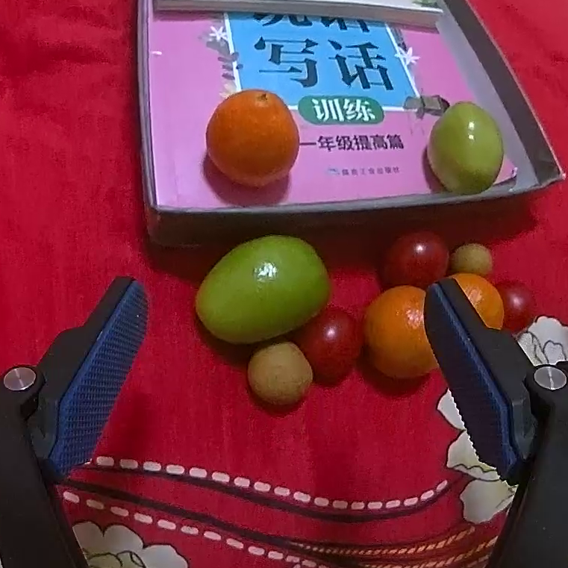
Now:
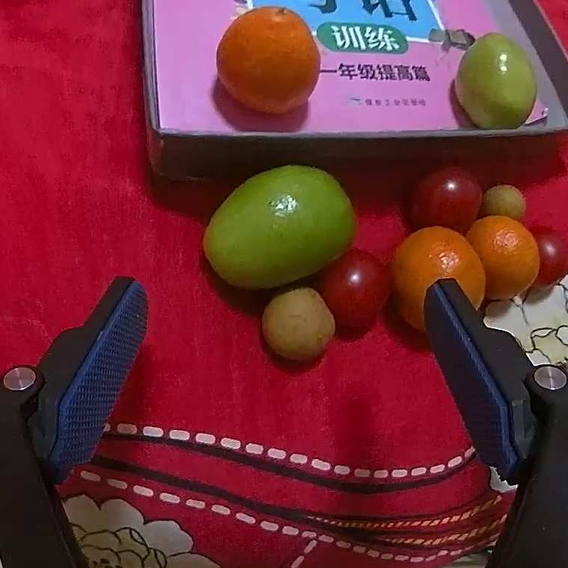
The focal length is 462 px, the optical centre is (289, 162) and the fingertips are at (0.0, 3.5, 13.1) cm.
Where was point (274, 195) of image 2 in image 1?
[257, 263]
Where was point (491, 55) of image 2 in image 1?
[460, 124]
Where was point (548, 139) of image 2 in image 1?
[516, 198]
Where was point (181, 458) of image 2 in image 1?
[177, 489]
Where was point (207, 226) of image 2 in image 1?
[199, 289]
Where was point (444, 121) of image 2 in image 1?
[416, 186]
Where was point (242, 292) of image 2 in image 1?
[229, 346]
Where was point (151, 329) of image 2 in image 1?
[149, 376]
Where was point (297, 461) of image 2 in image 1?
[281, 494]
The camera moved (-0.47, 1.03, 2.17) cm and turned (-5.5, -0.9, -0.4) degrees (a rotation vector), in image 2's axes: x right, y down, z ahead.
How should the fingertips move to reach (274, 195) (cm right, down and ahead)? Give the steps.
Match in image 1: (257, 263)
Lens distortion: too large to triangulate
Depth by eye ~ 15.0 cm
Right of the camera = (x - centre x) * depth / focal length = (274 - 289) * 15.0 / 462 = -0.5 cm
Down from the camera = (y - centre y) * depth / focal length = (195 - 162) * 15.0 / 462 = 1.1 cm
Offset = (right, down, depth) - fingertips = (-0.5, 1.1, 15.0) - (0.0, 3.5, 13.1) = (-0.5, -2.4, 1.9) cm
Would the fingertips close on that exact spot? no
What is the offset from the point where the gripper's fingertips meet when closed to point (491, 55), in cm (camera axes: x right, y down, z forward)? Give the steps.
Match in image 1: (460, 124)
Lens distortion: too large to triangulate
Depth by eye ~ 20.3 cm
Right of the camera ~ 9.7 cm
Down from the camera ~ -5.2 cm
Offset = (right, down, depth) - fingertips = (9.7, -5.2, 20.3) - (0.0, 3.5, 13.1) = (9.7, -8.7, 7.2) cm
Would the fingertips close on that exact spot? no
